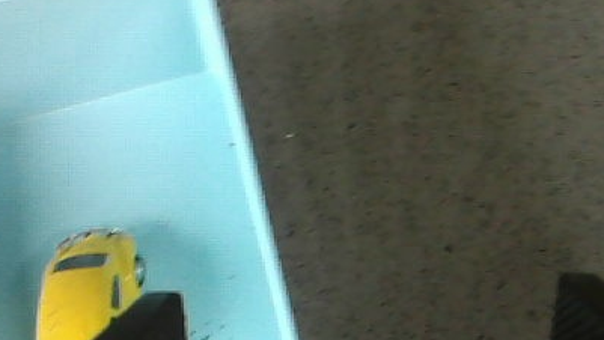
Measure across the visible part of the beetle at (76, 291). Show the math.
Physical size ≈ 6.5 cm
Edges: (36, 329), (135, 239)
Apparent size = √((135 - 36)² + (329 - 239)²) = 134 px
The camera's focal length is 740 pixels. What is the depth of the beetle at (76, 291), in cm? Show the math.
Distance = focal length × physical size / apparent size = 740 × 6.5 / 134 = 35.9 cm
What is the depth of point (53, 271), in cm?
37.1
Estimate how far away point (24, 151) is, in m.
0.43
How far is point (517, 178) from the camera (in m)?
0.43
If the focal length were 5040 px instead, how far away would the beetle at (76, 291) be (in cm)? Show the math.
Distance = focal length × physical size / apparent size = 5040 × 6.5 / 134 = 244.5 cm
